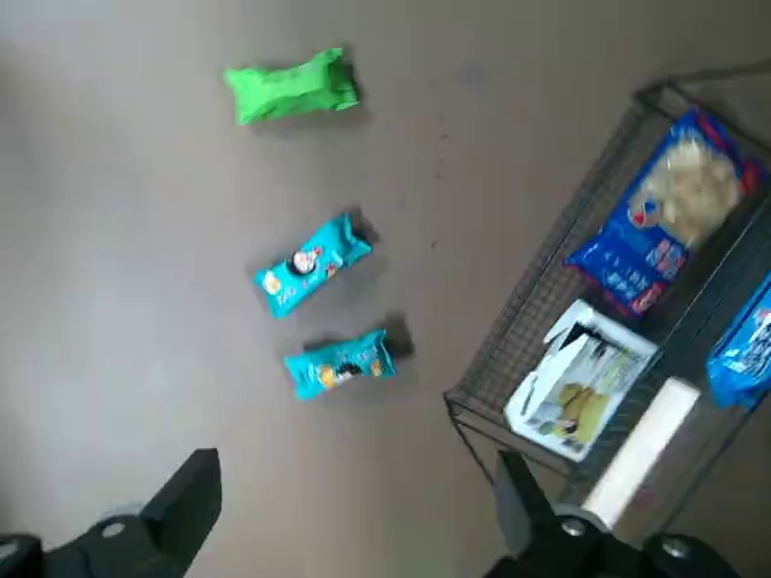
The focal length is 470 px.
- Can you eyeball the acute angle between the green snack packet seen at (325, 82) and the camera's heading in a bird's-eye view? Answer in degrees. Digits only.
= 77
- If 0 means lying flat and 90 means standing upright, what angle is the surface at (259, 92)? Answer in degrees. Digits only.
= 25
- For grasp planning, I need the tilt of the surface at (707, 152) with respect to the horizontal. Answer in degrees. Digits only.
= 4
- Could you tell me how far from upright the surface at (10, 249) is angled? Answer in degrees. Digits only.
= 90
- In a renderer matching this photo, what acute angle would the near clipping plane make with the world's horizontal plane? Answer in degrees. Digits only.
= 11
